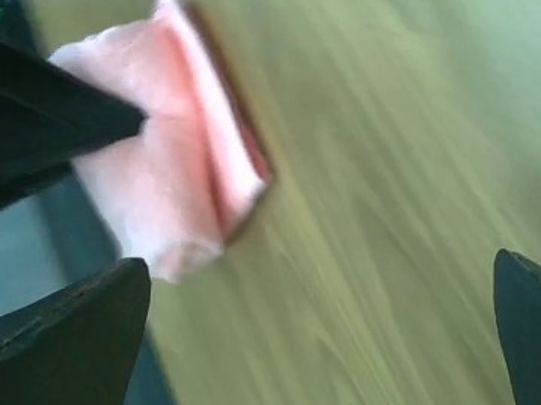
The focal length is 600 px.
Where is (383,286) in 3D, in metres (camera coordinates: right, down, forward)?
(0.046, 0.034, 0.240)

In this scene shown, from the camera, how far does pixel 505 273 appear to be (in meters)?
0.134

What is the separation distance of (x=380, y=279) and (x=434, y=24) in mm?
103

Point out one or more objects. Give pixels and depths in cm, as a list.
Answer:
- pink towel [165,179]: 29.6 cm

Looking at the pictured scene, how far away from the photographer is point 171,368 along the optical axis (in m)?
0.417

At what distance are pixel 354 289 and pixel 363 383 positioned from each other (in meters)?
0.043

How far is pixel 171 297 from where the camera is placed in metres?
0.394

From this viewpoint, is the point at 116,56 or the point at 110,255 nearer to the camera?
the point at 116,56

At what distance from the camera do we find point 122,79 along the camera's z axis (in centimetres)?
30.8

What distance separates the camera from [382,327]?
24.5 centimetres

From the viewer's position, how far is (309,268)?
27.6 centimetres

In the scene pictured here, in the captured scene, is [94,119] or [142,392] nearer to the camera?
[94,119]

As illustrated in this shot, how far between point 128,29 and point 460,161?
0.197 metres

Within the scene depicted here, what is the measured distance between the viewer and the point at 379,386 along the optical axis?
254mm

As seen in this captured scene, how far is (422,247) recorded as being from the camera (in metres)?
0.220

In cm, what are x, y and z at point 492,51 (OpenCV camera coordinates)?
(7.0, -4.8, 18.1)

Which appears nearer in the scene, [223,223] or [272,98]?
[272,98]

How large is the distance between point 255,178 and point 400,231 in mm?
81
